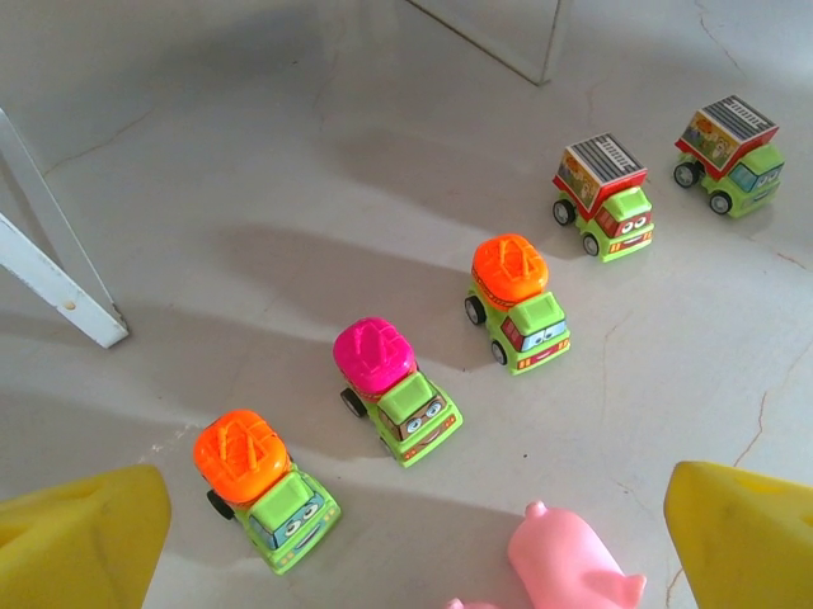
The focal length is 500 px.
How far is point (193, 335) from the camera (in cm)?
22.4
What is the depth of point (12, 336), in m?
0.226
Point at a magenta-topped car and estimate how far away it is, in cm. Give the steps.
Pixel: (413, 412)
Edge pixels: (344, 330), (433, 448)
Size in pixels = √((433 - 344)² + (448 - 330)²) = 148 px
Real size ≈ 5.5 cm
Depth = focal length × real size / size in pixels = 500 × 5.5 / 148 = 18.6 cm
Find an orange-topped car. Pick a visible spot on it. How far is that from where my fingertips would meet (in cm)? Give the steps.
Where the fingertips would meet: at (415, 489), depth ≈ 9.4 cm
Orange-topped car: at (524, 317), depth ≈ 19.1 cm
Forward = object depth - fingertip depth = 19.1 - 9.4 = 9.7 cm
Right of the fingertips ≈ 4.3 cm
Down from the fingertips ≈ -3.0 cm
Straight-line distance = √(forward² + right² + down²) = √(9.7² + 4.3² + (-3.0)²) = 11.0 cm
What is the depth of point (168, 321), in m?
0.228
